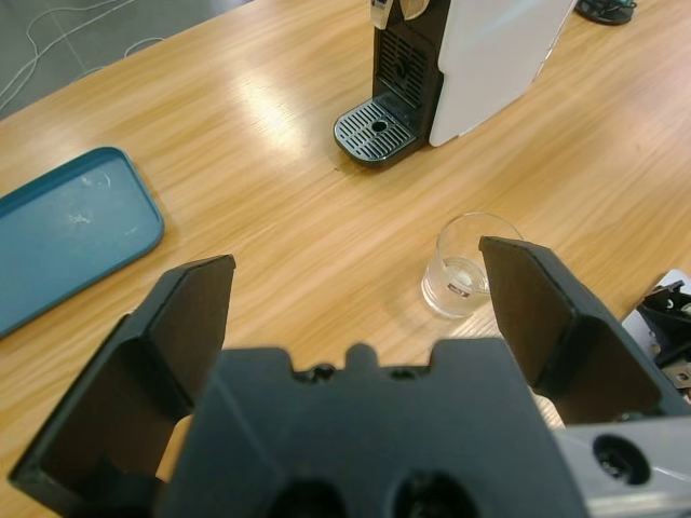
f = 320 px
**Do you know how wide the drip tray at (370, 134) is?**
Probably around 0.087 m.

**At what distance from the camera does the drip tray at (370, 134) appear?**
Looks like 0.377 m.

